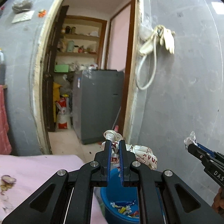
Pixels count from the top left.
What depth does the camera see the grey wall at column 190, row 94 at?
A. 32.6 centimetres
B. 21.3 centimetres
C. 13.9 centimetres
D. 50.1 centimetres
D.

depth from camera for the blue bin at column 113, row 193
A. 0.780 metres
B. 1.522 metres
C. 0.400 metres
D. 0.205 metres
C.

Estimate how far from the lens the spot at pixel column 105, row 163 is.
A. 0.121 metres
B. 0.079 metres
B.

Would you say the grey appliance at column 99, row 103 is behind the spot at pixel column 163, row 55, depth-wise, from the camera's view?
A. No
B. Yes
B.

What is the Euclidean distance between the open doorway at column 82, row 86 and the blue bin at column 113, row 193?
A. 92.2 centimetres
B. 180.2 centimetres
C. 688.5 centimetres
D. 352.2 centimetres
A.

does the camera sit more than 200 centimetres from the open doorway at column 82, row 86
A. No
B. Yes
A.

